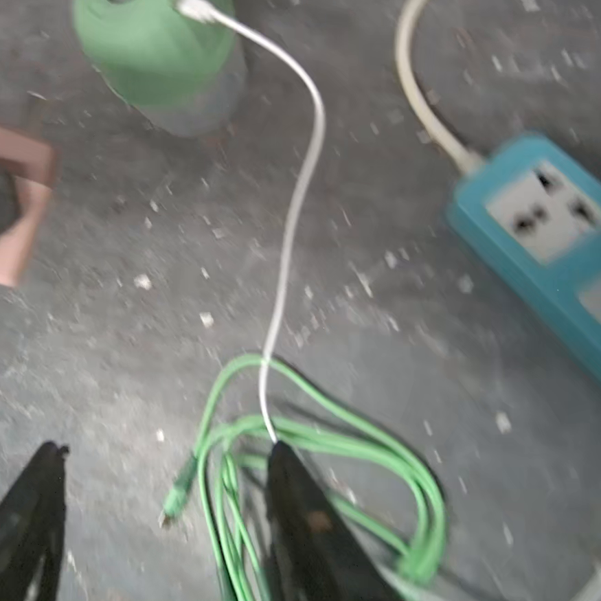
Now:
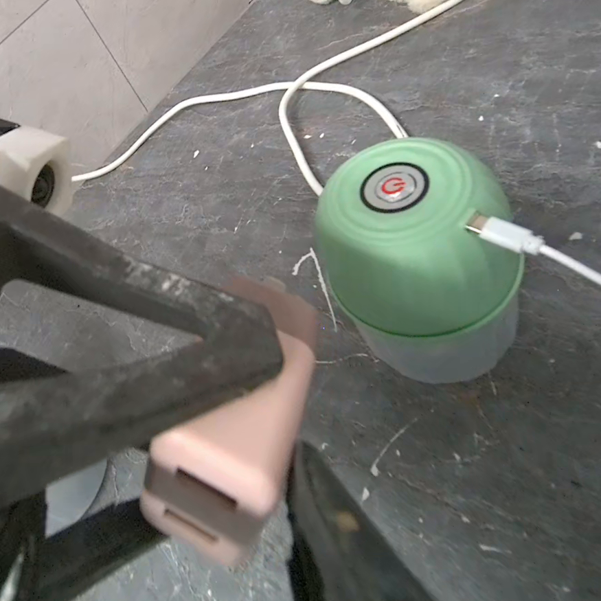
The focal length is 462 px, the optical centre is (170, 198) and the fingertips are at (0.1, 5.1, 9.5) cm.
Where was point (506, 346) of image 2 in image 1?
[238, 97]
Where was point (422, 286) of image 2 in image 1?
[150, 63]
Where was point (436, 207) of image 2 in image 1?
out of view
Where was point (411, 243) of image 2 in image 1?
[136, 28]
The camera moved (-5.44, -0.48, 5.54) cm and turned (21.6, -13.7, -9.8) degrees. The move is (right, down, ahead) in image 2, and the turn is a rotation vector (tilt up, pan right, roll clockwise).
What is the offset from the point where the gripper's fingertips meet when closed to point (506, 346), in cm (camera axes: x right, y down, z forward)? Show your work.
Same point in image 1: (238, 97)
Lens distortion: small
Corrected for the turn = (238, 97) rotated by (-21.6, 13.7, 9.8) degrees = (360, 297)
Parallax in x = 360 − 506 = -146 px
Pixels from centre = 360 − 170 = 190 px
Depth = (focal length × move right − pixels from centre × move ahead) / parallax = (462 × (-5.44) − 190 × 5.54) / (-146) = (-2513.28 − 1052.6) / (-146) = -3565.88 / (-146) = 24.4 cm
Right of the camera ≈ 17.8 cm
Down from the camera ≈ 7.3 cm
Offset = (right, down, depth) − fingertips = (17.8, 7.3, 24.4) − (0.1, 5.1, 9.5) = (17.7, 2.2, 14.9) cm
Between the fingers? no
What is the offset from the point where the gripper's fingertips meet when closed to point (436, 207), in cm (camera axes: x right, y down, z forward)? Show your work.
Same point in image 1: out of view, so can't triangulate
Depth by eye ≈ 19.4 cm
Right of the camera = (x − centre x) × depth / focal length = (436 − 170) × 19.4 / 462 = 11.2 cm
Down from the camera = (y − centre y) × depth / focal length = (207 − 198) × 19.4 / 462 = 0.4 cm
Offset = (right, down, depth) − fingertips = (11.2, 0.4, 19.4) − (0.1, 5.1, 9.5) = (11.1, -4.7, 9.9) cm
Between the fingers? no
